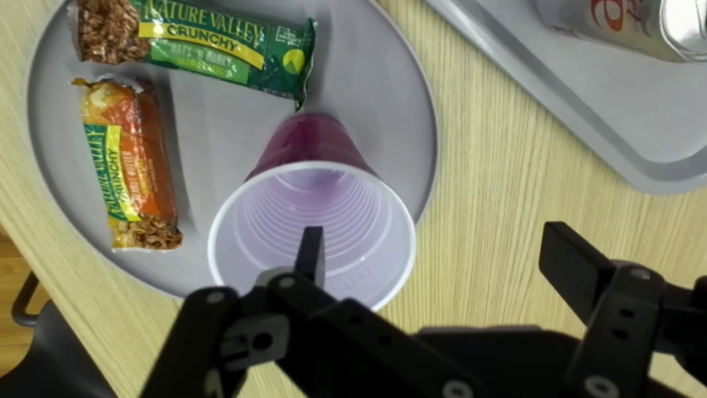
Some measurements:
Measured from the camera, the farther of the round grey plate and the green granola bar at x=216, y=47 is the round grey plate.
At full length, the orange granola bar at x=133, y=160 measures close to 11.6 cm.
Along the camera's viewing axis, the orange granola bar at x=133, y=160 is 24.4 cm out.
